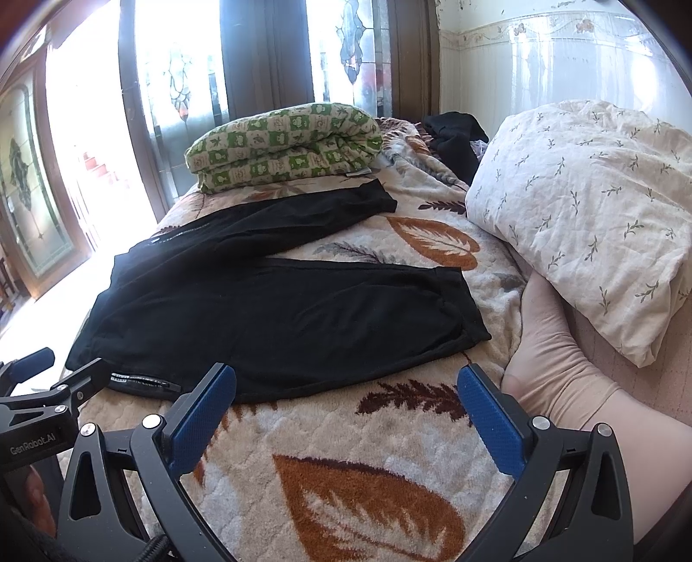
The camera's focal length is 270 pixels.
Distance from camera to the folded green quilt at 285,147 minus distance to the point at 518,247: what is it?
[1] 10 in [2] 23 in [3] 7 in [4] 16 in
1
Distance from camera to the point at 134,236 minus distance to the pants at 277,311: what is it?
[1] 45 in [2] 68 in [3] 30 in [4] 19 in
1
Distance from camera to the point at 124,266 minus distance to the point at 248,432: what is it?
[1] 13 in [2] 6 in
2
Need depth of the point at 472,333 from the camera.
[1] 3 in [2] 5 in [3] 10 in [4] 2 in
3
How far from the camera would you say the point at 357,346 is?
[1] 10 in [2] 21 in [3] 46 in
1
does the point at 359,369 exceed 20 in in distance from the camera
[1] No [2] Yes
1
